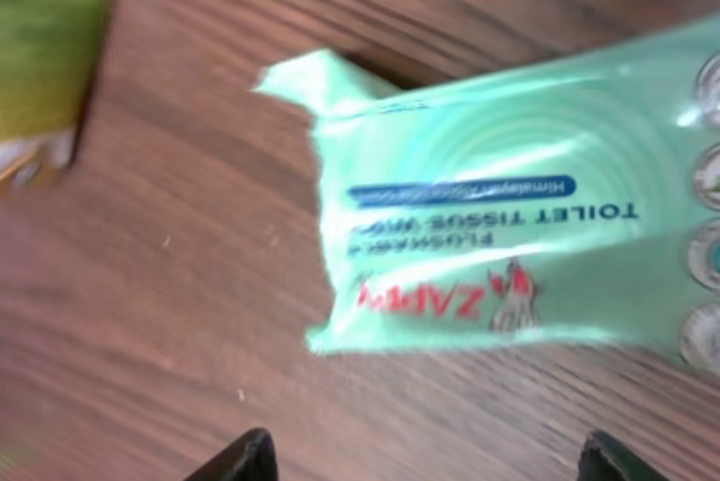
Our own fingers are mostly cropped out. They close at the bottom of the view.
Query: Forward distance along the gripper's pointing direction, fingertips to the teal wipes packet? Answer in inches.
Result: 1.9
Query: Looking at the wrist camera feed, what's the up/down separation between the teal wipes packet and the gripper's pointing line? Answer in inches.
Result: 1.2 up
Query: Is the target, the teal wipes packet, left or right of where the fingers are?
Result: right
